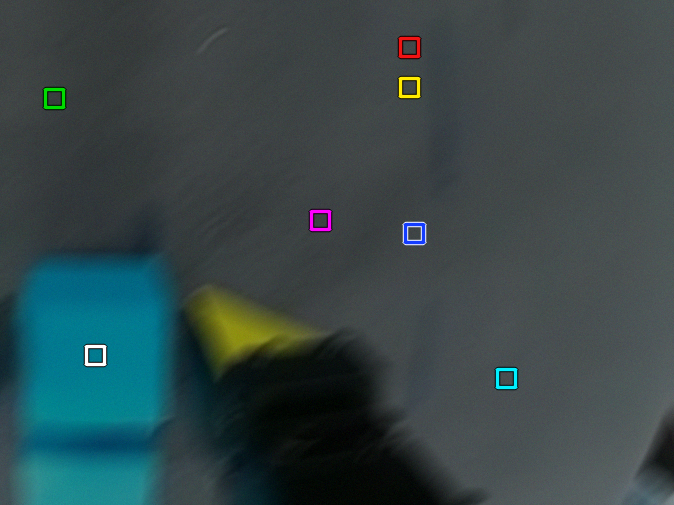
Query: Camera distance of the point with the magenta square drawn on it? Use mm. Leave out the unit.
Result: 141
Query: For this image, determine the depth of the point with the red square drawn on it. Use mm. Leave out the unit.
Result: 139
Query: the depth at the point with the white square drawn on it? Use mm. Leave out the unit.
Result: 97
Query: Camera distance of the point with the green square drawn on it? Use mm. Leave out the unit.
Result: 106
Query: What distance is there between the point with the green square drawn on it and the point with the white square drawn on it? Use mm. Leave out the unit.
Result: 60
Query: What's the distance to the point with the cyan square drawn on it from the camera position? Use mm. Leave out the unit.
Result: 189
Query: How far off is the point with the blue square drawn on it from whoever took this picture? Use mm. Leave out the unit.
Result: 154
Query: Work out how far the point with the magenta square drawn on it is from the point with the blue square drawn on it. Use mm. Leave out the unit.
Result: 30
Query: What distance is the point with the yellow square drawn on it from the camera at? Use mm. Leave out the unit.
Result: 142
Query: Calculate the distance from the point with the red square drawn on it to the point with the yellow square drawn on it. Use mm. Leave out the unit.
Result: 11
